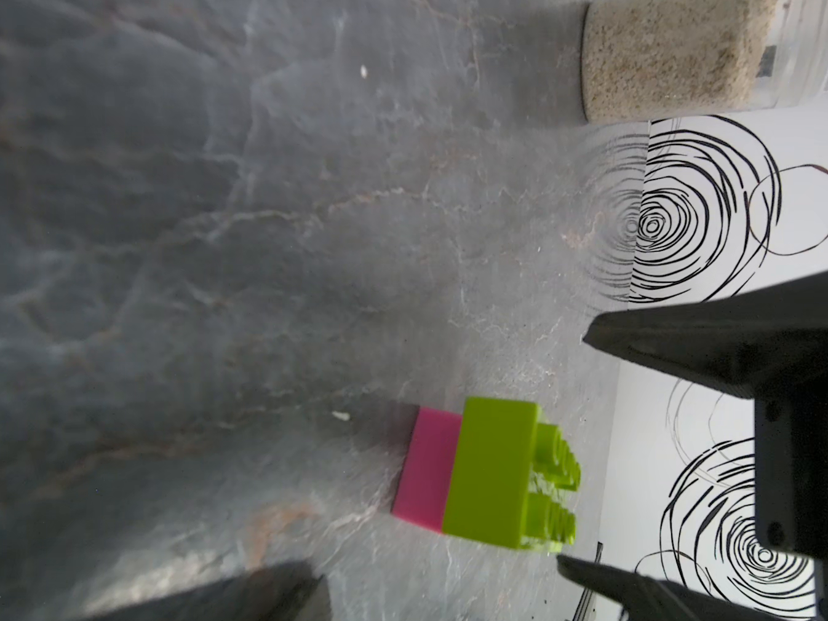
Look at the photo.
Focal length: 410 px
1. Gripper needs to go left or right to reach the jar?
Right
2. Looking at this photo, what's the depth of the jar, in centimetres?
About 21.9 centimeters
